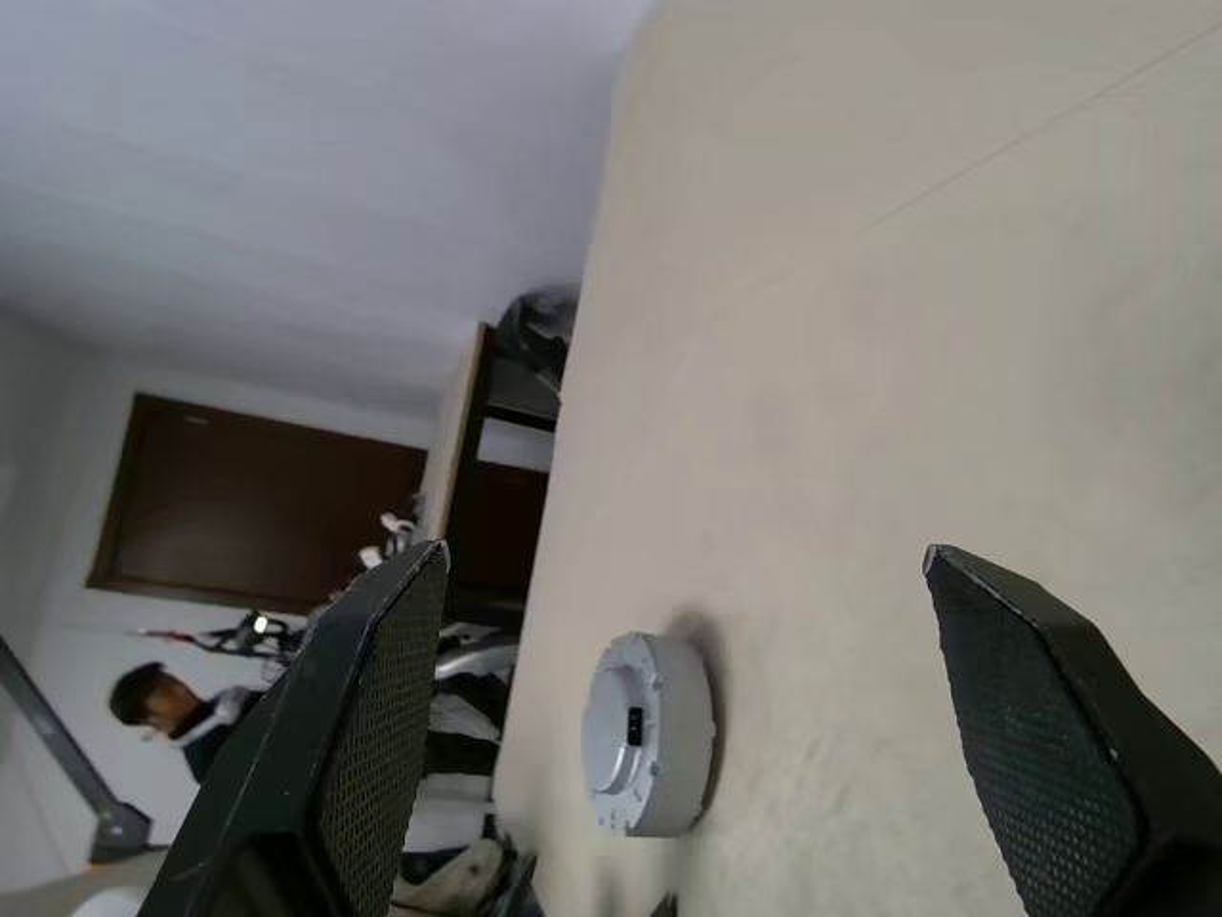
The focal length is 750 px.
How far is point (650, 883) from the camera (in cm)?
38.0
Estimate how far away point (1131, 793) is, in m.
0.062
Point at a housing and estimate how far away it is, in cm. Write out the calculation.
Pixel: (650, 734)
Edges: (640, 835), (656, 635)
Size in pixels = √((656 - 640)² + (835 - 635)²) = 201 px
Real size ≈ 8.7 cm
Distance = focal length × real size / size in pixels = 750 × 8.7 / 201 = 32.5 cm
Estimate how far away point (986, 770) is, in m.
0.087
